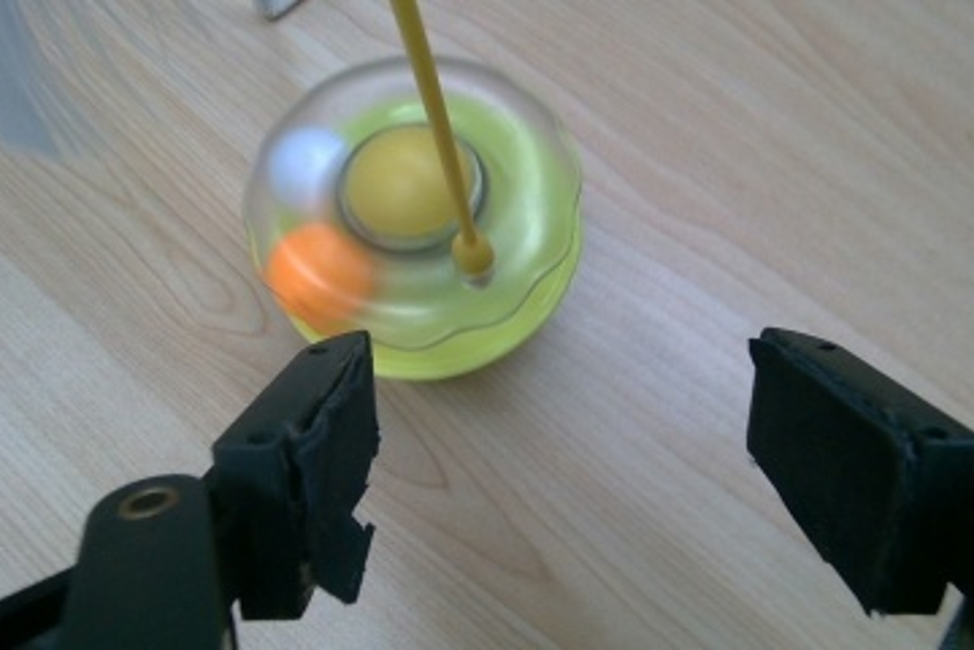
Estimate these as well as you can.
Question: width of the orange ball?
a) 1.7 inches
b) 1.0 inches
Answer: b)

